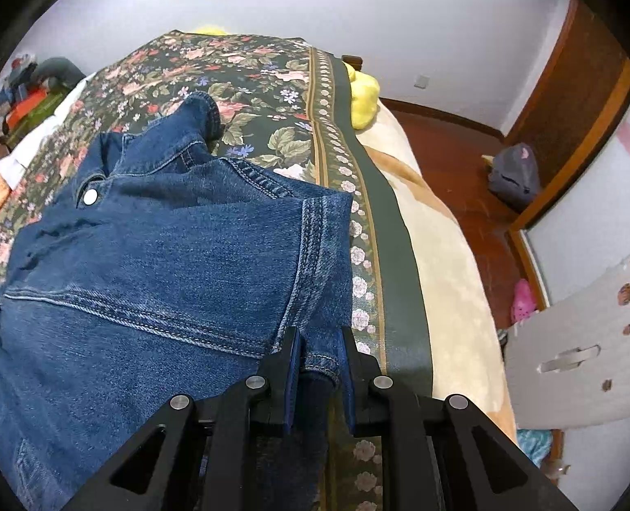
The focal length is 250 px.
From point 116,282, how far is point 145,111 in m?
0.274

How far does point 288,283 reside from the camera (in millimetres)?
119

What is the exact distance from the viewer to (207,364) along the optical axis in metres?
0.096

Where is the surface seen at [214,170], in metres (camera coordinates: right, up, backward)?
(-0.065, 0.055, -0.146)

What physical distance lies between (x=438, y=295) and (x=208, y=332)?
0.457 feet

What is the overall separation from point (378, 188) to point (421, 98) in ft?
5.461

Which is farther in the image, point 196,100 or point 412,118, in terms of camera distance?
point 412,118

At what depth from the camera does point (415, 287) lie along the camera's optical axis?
145 millimetres

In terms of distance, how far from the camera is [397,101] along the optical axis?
1.351 metres

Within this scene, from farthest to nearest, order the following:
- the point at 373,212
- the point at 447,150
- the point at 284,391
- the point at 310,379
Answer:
the point at 447,150 > the point at 373,212 > the point at 310,379 > the point at 284,391

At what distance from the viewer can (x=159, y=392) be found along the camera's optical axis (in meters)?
0.083

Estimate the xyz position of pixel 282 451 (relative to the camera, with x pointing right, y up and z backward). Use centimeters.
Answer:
(-1.4, -8.3, -8.2)

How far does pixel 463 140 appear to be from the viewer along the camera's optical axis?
1.324 meters

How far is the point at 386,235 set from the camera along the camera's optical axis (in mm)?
159

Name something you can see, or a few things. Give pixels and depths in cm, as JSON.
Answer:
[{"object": "jacket", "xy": [160, 271], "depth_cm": 11.5}]

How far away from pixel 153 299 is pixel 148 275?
0.051ft

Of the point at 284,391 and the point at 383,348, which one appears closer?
the point at 284,391

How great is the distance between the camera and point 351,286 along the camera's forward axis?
0.433 ft
